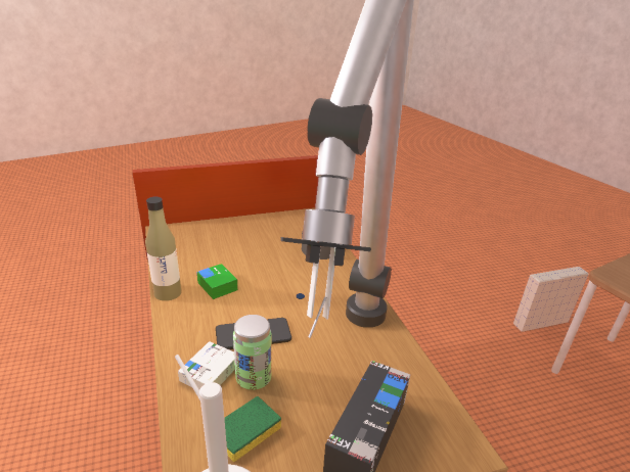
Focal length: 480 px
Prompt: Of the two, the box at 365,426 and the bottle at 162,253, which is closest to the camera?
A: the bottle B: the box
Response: B: the box

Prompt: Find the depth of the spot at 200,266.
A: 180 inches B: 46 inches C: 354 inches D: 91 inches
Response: B: 46 inches

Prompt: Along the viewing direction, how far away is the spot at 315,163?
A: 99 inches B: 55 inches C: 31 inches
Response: B: 55 inches

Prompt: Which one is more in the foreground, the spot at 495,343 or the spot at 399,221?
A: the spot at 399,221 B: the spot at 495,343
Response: B: the spot at 495,343

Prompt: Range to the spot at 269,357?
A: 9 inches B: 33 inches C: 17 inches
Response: B: 33 inches

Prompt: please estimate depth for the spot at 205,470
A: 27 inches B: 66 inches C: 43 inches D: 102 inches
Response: A: 27 inches

